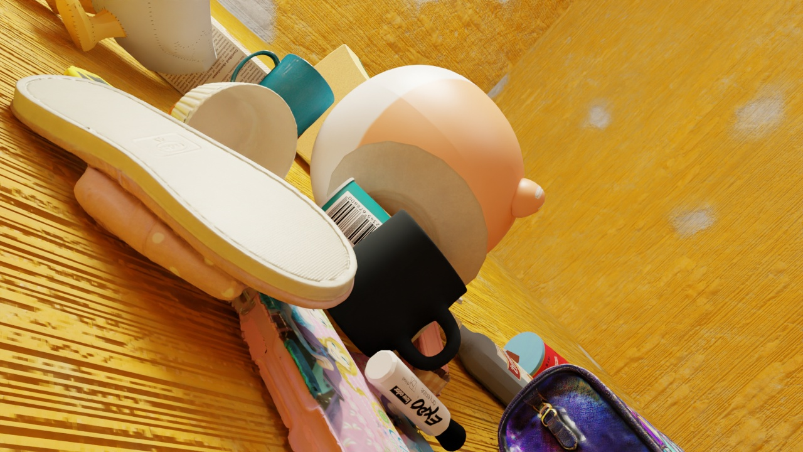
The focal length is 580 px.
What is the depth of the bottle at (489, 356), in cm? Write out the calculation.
Edges: (455, 318), (528, 383)
Real size ≈ 12.4 cm
Size in the image = √((528 − 455)² + (383 − 318)²) = 98 px
Distance from the camera = focal length × real size ÷ size in the image = 580 × 12.4 ÷ 98 = 73.4 cm
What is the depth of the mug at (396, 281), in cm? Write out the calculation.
Edges: (354, 245), (448, 362)
Real size ≈ 11.8 cm
Size in the image = √((448 − 354)² + (362 − 245)²) = 150 px
Distance from the camera = focal length × real size ÷ size in the image = 580 × 11.8 ÷ 150 = 45.6 cm
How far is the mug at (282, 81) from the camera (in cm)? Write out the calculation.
Edges: (247, 56), (321, 116)
Real size ≈ 11.7 cm
Size in the image = √((321 − 247)² + (116 − 56)²) = 95 px
Distance from the camera = focal length × real size ÷ size in the image = 580 × 11.7 ÷ 95 = 71.4 cm
